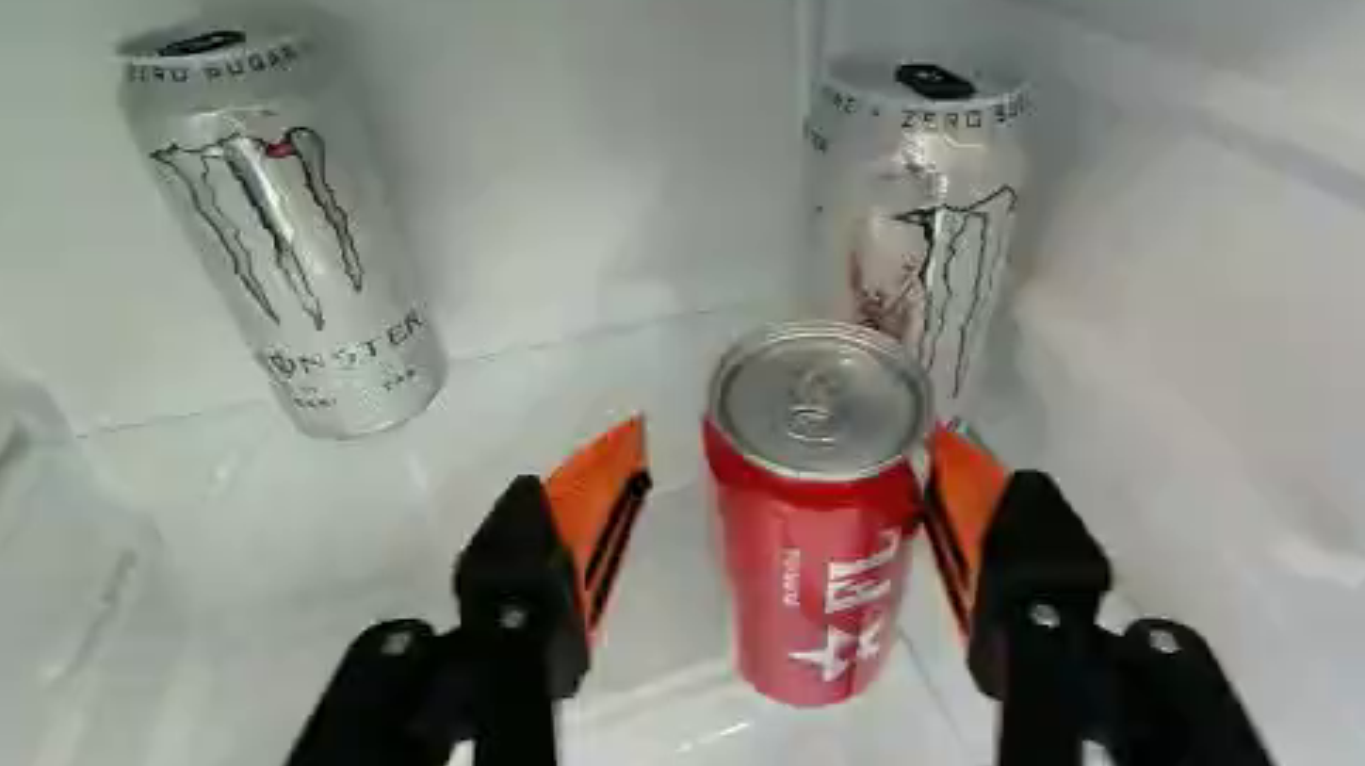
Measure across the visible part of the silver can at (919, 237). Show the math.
Physical size ≈ 5.7 cm
Endpoints: (811, 224), (1010, 248)
Apparent size = √((1010 − 811)² + (248 − 224)²) = 200 px
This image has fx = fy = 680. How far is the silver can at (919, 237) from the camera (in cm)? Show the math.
Depth = focal length × physical size ÷ apparent size = 680 × 5.7 ÷ 200 = 19.4 cm
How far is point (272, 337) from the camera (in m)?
0.247
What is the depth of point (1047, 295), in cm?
21.9
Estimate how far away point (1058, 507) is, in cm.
13.4
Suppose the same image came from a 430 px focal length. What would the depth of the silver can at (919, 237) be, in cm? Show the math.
Depth = focal length × physical size ÷ apparent size = 430 × 5.7 ÷ 200 = 12.3 cm
